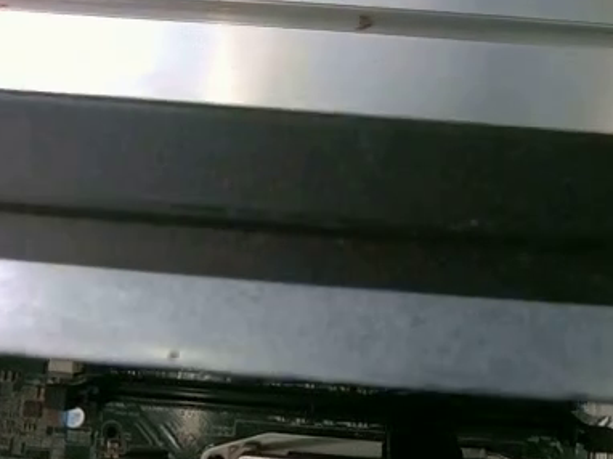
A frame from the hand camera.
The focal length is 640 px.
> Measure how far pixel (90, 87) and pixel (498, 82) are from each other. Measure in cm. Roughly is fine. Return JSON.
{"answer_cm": 14}
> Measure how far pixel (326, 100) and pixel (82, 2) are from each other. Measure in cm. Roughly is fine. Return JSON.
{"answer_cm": 10}
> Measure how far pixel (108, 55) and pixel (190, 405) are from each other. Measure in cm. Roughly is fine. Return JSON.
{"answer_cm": 12}
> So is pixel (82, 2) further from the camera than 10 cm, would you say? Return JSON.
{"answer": true}
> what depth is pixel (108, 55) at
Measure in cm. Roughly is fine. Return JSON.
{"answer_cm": 23}
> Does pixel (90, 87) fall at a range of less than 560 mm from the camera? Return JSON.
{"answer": true}
